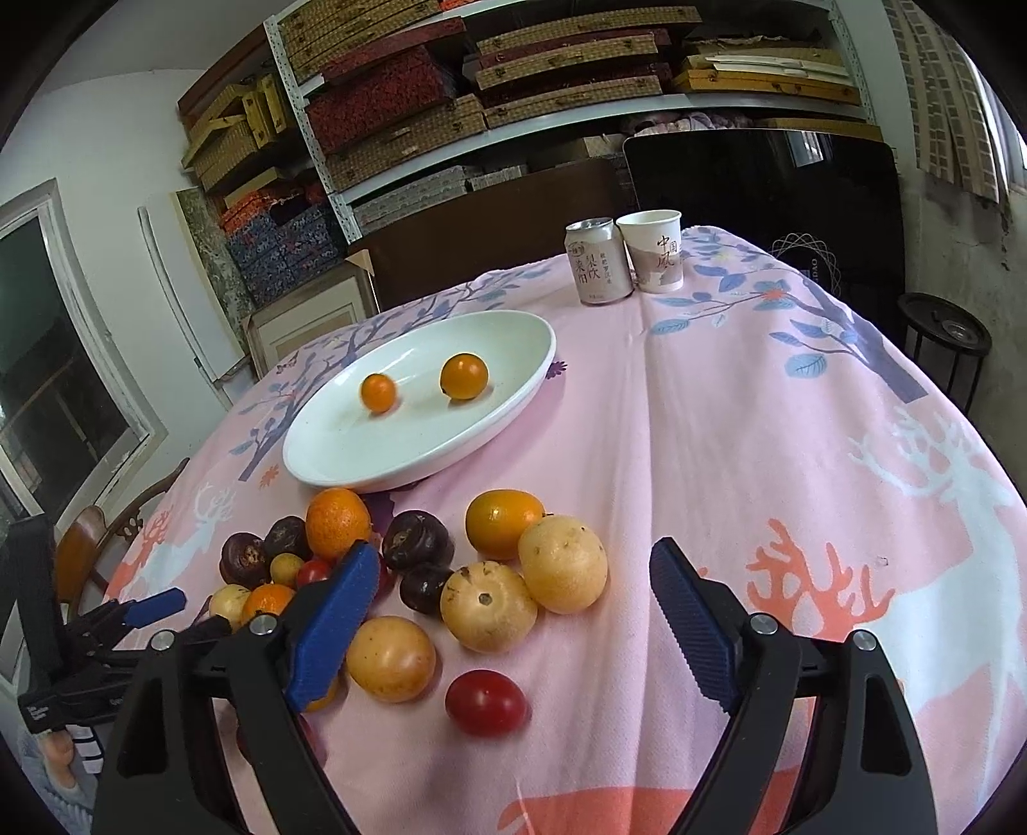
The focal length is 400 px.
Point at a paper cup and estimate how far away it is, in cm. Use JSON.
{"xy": [650, 233], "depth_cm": 34.6}
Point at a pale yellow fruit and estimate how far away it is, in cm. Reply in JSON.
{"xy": [565, 566], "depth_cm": 14.9}
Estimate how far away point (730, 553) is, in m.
0.15
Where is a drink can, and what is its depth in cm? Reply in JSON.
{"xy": [594, 241], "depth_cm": 36.9}
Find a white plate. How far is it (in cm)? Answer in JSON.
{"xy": [337, 444], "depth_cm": 33.8}
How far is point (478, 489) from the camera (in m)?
0.25
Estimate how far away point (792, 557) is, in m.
0.14
